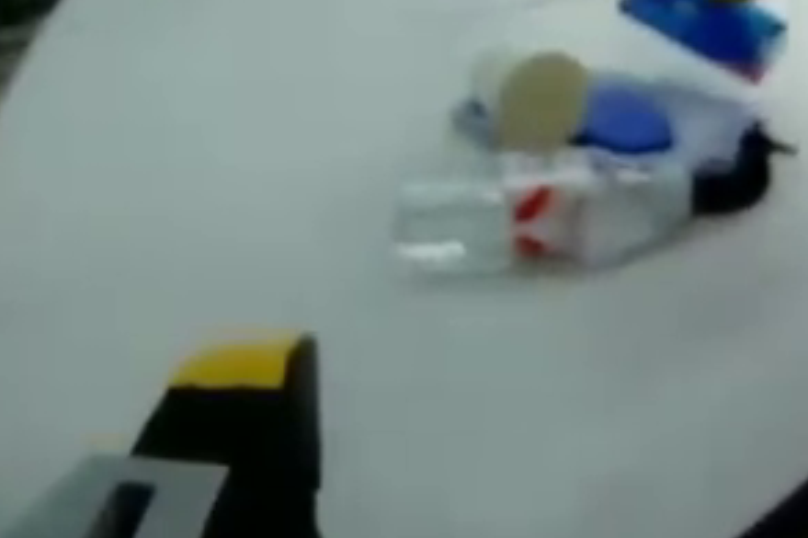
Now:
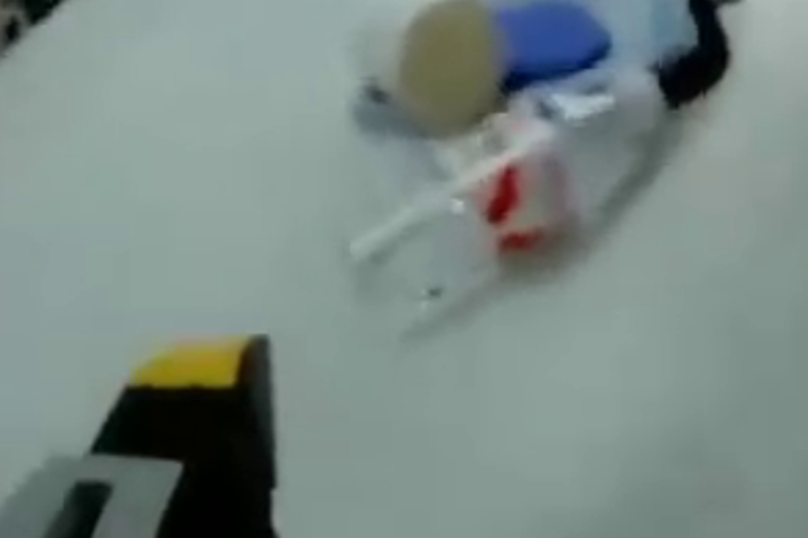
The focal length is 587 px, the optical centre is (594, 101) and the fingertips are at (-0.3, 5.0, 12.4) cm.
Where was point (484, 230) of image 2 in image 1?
[510, 223]
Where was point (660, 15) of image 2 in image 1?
[719, 135]
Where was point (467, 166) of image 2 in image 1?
[516, 173]
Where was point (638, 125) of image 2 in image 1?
[666, 207]
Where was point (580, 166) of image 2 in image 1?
[606, 213]
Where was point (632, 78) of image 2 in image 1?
[673, 169]
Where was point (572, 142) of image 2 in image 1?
[606, 192]
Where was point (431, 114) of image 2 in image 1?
[507, 132]
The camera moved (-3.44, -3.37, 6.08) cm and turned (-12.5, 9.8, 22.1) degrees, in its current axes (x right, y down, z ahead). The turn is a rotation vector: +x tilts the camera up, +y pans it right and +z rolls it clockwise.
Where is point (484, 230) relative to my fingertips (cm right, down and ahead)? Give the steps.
In image 1: (510, 223)
Lens distortion: small
Without the rotation = (510, 223) rotated by (12.5, -9.8, -22.1) degrees = (439, 140)
Shift in y = 140 − 230 = -90 px
Pixels from centre = 140 − 101 = 39 px
Depth = (focal length × move down − pixels from centre × move ahead) ÷ shift = (587 × (-3.37) − 39 × 6.08) ÷ (-90) = (-1978.19 − 237.12) ÷ (-90) = -2215.31 ÷ (-90) = 24.6 cm
Right of the camera ≈ -4.8 cm
Down from the camera ≈ 5.6 cm
Offset = (right, down, depth) − fingertips = (-4.8, 5.6, 24.6) − (-0.3, 5.0, 12.4) = (-4.5, 0.6, 12.2) cm
If I closed now, would that point be between the fingertips? no
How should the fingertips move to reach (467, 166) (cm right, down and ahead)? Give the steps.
In image 1: (516, 173)
Lens distortion: small
Without the rotation = (516, 173) rotated by (12.5, -9.8, -22.1) degrees = (423, 92)
Shift in y = 92 − 166 = -74 px
Pixels from centre = 92 − 101 = -9 px
Depth = (focal length × move down − pixels from centre × move ahead) ÷ shift = (587 × (-3.37) − (-9) × 6.08) ÷ (-74) = (-1978.19 − (-54.72)) ÷ (-74) = -1923.47 ÷ (-74) = 26.0 cm
Right of the camera ≈ -5.8 cm
Down from the camera ≈ 3.0 cm
Offset = (right, down, depth) − fingertips = (-5.8, 3.0, 26.0) − (-0.3, 5.0, 12.4) = (-5.5, -2.0, 13.6) cm
If I closed now, would that point be between the fingertips? no
